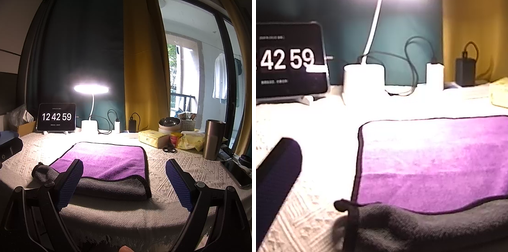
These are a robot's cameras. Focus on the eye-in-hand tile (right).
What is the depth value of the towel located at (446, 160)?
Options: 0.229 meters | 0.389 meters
0.389 meters
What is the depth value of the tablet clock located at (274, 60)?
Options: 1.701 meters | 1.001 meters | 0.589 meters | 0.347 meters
0.589 meters
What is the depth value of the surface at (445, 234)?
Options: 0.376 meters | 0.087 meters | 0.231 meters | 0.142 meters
0.231 meters
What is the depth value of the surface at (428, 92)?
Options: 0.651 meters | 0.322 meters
0.651 meters
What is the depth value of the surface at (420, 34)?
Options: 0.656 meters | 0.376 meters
0.656 meters
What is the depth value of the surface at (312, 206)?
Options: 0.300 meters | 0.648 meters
0.300 meters
